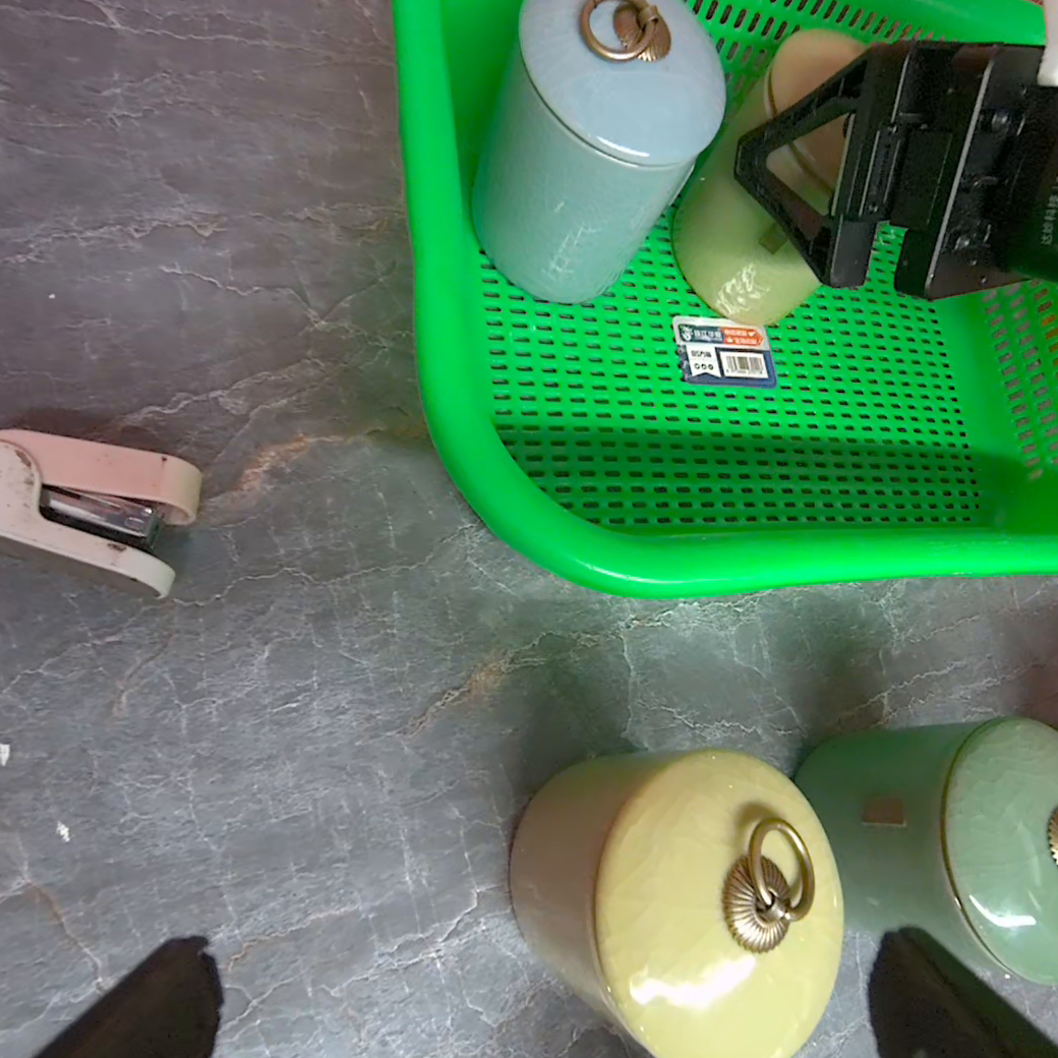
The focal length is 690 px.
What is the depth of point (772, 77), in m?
0.269
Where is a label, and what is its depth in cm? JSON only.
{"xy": [724, 351], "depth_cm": 34.2}
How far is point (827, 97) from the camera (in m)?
0.235
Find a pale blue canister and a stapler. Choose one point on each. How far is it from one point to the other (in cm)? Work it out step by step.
Pale blue canister: pixel (615, 97), depth ≈ 23.2 cm
Stapler: pixel (66, 500), depth ≈ 21.5 cm
Difference across the image ≈ 21.7 cm
Depth difference = 23.2 - 21.5 = 1.7 cm
Distance = sqrt(difference across the image^2 + depth difference^2) = sqrt(21.7^2 + 1.7^2) = 21.8 cm
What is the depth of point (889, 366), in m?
0.379
